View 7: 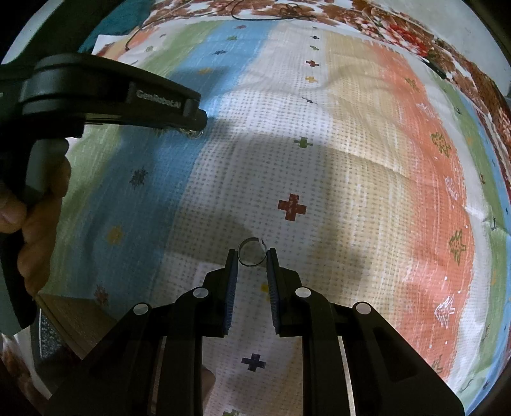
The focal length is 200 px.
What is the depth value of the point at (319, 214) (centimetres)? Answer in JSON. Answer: {"value_cm": 13.7}
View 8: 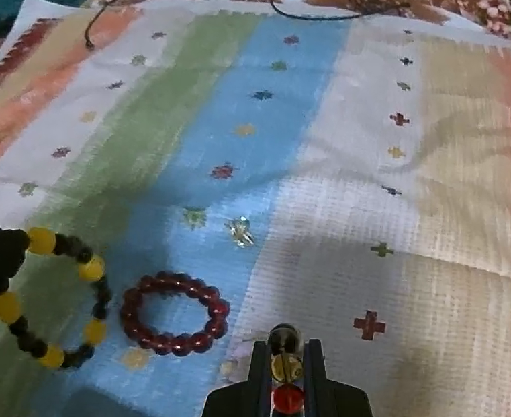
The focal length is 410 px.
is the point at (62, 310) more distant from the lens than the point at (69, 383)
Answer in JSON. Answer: {"value": true}
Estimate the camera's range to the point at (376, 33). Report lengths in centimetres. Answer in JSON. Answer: {"value_cm": 50.7}
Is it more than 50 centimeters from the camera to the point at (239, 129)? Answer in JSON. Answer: {"value": false}
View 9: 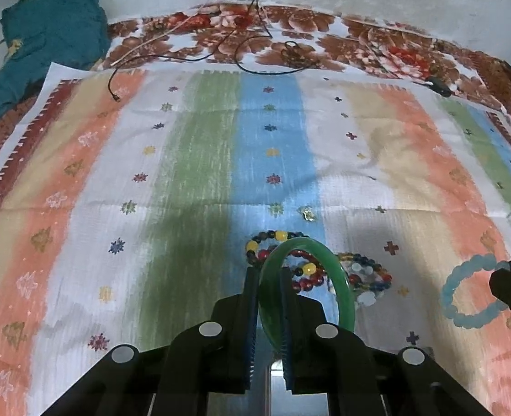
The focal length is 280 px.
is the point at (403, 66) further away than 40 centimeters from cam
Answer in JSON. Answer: {"value": true}
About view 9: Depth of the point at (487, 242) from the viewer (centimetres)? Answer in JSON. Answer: {"value_cm": 32.4}
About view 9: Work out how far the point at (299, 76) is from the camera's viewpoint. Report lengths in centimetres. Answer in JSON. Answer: {"value_cm": 58.2}
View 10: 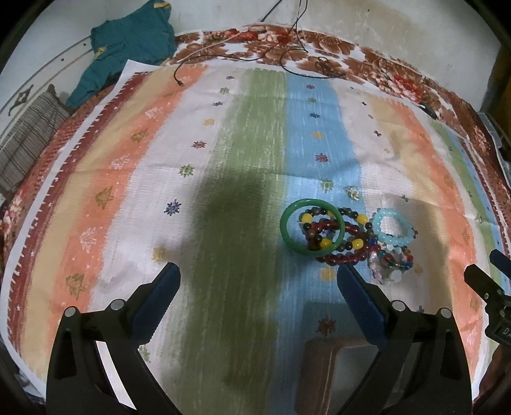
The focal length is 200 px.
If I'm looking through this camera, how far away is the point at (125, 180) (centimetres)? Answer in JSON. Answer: {"value_cm": 24.1}
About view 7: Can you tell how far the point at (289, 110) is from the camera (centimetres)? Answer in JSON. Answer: {"value_cm": 16.9}
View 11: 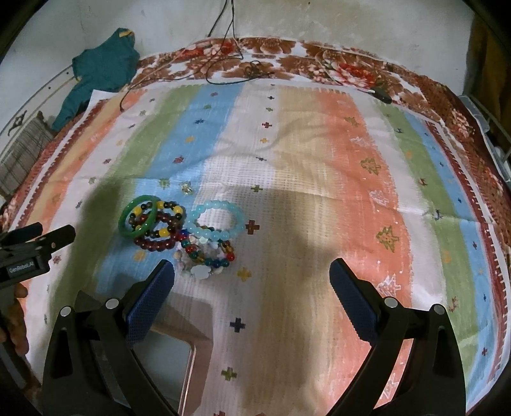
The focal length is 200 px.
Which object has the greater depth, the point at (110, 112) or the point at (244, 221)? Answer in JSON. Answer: {"value": "point at (110, 112)"}
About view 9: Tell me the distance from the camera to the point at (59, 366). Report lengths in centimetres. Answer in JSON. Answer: {"value_cm": 20.6}
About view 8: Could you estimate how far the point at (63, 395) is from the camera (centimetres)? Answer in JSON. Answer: {"value_cm": 23.5}
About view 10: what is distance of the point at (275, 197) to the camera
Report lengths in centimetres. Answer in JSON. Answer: {"value_cm": 24.1}
